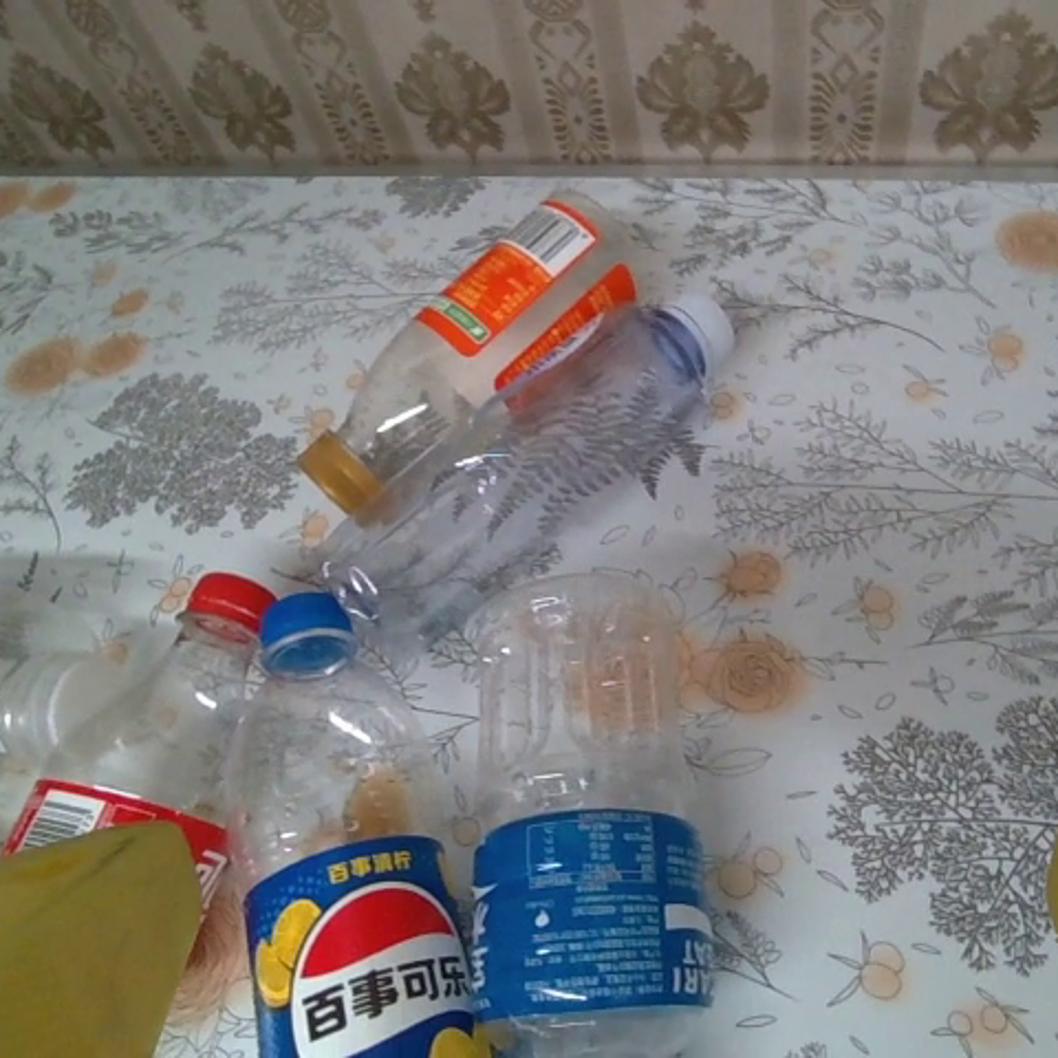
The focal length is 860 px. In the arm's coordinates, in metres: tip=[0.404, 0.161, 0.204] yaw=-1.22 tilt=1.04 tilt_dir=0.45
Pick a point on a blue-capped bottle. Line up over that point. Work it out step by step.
Blue-capped bottle: at (358, 968)
Going straight down, the gripper lands at: (733, 1011)
Error right in the image ~ -0.089 m
Error up in the image ~ 0.007 m
Image right, in the arm's axes = (cos(yaw), sin(yaw)) = (cos(-1.22), sin(-1.22)) = (0.344, -0.939)
Image up, in the arm's axes = (-sin(yaw), cos(yaw)) = (0.939, 0.344)
Move = error right * image right + error up * image up = -0.089 * (0.344, -0.939) + 0.007 * (0.939, 0.344) = (-0.024, 0.086) m
Goal = tip + move = (0.404, 0.161) + (-0.024, 0.086) = (0.380, 0.247) m
Distance to move = sqrt((-0.024)**2 + 0.086**2) = 0.089 m
Already lined up (within 0.02 m)? 0.089 >= 0.02, so no
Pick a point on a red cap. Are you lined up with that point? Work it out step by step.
Red cap: at (225, 596)
Going straight down, the gripper lands at: (733, 1011)
Error right in the image ~ -0.162 m
Error up in the image ~ 0.128 m
Image right, in the arm's axes = (cos(yaw), sin(yaw)) = (cos(-1.22), sin(-1.22)) = (0.344, -0.939)
Image up, in the arm's axes = (-sin(yaw), cos(yaw)) = (0.939, 0.344)
Move = error right * image right + error up * image up = -0.162 * (0.344, -0.939) + 0.128 * (0.939, 0.344) = (0.064, 0.196) m
Goal = tip + move = (0.404, 0.161) + (0.064, 0.196) = (0.468, 0.357) m
Distance to move = sqrt(0.064**2 + 0.196**2) = 0.206 m
Lined up (within 0.02 m)? 0.206 >= 0.02, so no
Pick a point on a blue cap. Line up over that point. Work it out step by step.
Blue cap: at (305, 633)
Going straight down, the gripper lands at: (733, 1011)
Error right in the image ~ -0.129 m
Error up in the image ~ 0.111 m
Image right, in the arm's axes = (cos(yaw), sin(yaw)) = (cos(-1.22), sin(-1.22)) = (0.344, -0.939)
Image up, in the arm's axes = (-sin(yaw), cos(yaw)) = (0.939, 0.344)
Move = error right * image right + error up * image up = -0.129 * (0.344, -0.939) + 0.111 * (0.939, 0.344) = (0.060, 0.159) m
Goal = tip + move = (0.404, 0.161) + (0.060, 0.159) = (0.464, 0.320) m
Distance to move = sqrt(0.060**2 + 0.159**2) = 0.170 m
Already lined up (within 0.02 m)? 0.170 >= 0.02, so no
